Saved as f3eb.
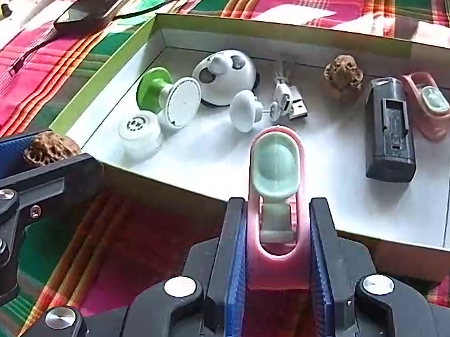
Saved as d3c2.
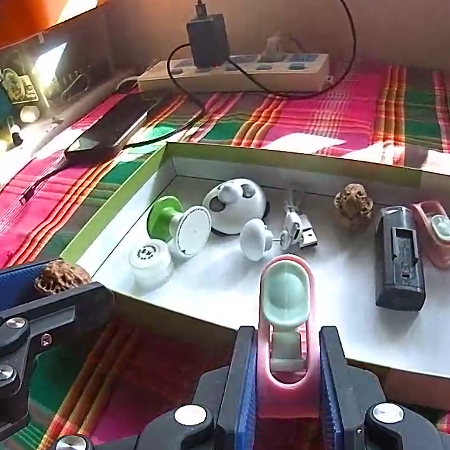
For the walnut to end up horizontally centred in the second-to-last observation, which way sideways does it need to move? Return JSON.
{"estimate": "right"}

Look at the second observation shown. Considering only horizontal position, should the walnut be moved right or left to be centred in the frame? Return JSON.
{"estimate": "right"}

